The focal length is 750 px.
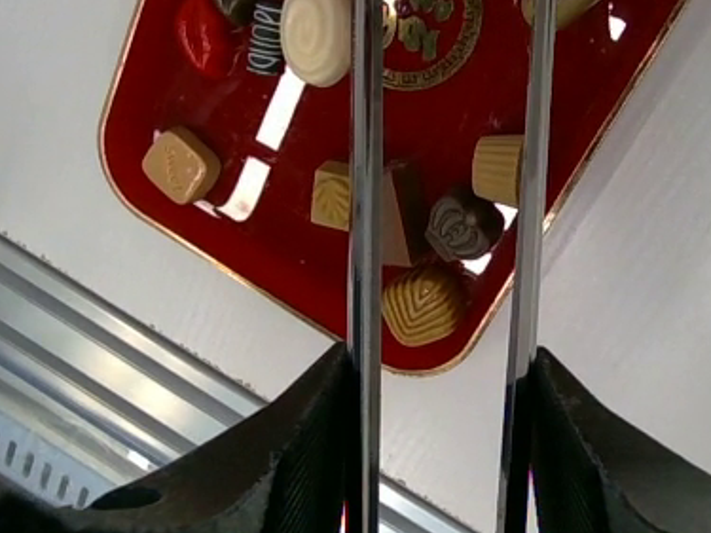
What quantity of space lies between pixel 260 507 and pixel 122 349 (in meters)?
0.304

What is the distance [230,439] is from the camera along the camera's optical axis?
0.097m

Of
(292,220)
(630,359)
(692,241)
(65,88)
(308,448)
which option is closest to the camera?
(308,448)

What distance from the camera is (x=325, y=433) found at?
10.3 centimetres

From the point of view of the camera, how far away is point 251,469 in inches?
3.40

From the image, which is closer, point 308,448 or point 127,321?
point 308,448

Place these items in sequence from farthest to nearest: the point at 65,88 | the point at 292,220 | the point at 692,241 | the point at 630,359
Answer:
the point at 65,88
the point at 292,220
the point at 630,359
the point at 692,241

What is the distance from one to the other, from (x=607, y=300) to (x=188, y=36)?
0.182 meters

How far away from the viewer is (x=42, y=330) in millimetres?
373

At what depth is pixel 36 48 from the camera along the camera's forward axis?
1.060 feet

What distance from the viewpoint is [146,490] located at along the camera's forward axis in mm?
80

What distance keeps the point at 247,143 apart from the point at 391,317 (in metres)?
0.089

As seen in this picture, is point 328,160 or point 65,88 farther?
point 65,88

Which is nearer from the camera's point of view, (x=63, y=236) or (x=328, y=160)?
(x=328, y=160)

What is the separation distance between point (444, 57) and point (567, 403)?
179 millimetres

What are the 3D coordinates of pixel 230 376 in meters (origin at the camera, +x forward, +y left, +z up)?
(0.342, 0.055, -0.049)

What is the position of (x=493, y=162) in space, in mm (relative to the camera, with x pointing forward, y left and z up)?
(247, -47, 35)

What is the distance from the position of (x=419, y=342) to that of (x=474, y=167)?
0.070 metres

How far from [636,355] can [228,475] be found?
0.220 metres

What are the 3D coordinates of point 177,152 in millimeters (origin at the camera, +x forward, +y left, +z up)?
(300, 68, 44)

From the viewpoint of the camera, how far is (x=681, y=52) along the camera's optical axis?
0.231 meters

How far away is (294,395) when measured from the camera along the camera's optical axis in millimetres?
114

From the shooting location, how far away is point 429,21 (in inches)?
10.09
